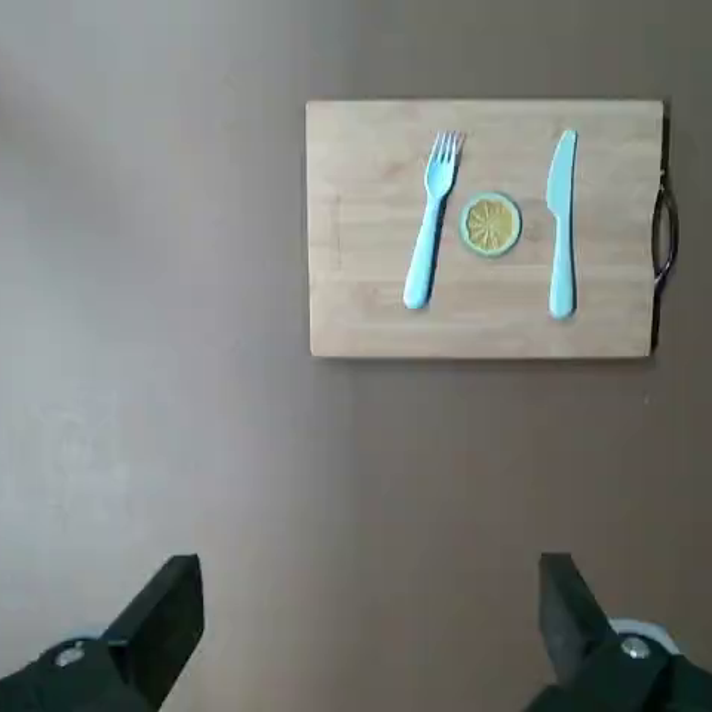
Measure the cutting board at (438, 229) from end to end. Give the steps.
Actual size ≈ 32.9 cm
Edges: (307, 229), (650, 229)
Size in the image = 650 - 307 = 343 px
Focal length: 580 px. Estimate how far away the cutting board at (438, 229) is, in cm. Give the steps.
Depth = focal length × actual size / size in the image = 580 × 32.9 / 343 = 55.6 cm
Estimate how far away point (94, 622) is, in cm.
62.4
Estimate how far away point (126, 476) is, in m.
0.600
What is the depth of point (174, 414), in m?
0.590
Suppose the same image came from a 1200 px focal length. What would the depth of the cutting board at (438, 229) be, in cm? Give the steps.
Depth = focal length × actual size / size in the image = 1200 × 32.9 / 343 = 115.1 cm
